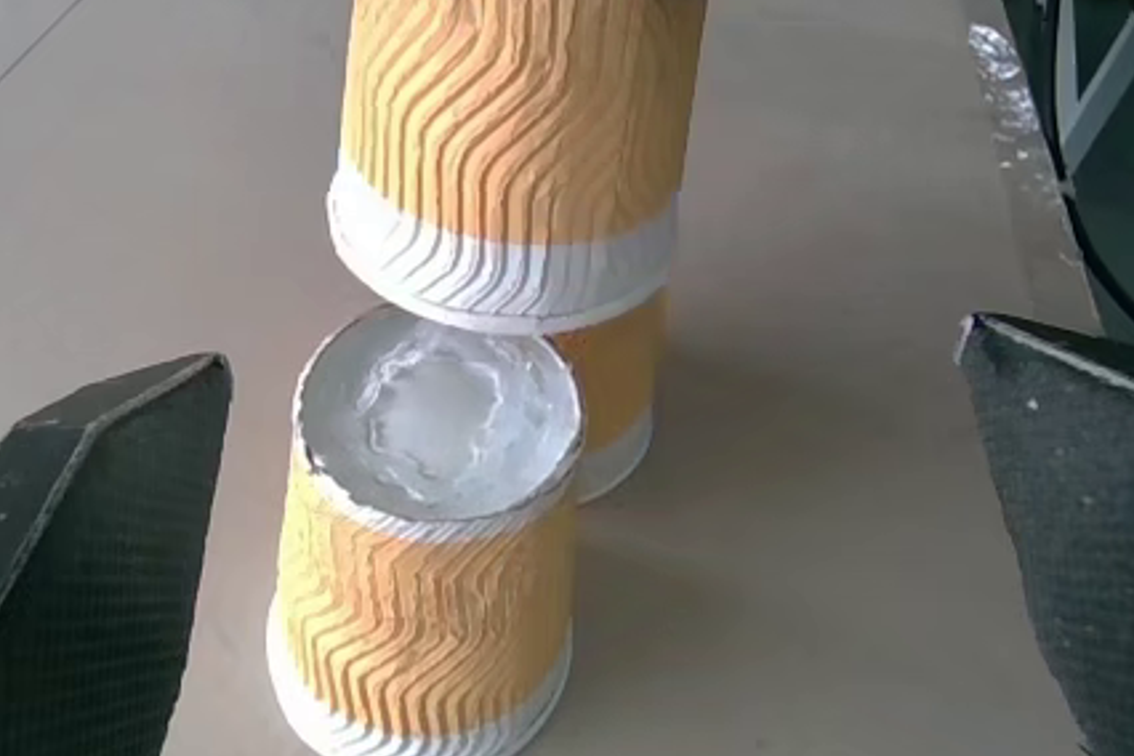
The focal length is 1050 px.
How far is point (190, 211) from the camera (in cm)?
33.8
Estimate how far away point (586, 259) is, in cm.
17.8
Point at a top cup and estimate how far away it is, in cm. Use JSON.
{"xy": [520, 78], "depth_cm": 15.7}
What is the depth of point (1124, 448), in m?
0.074
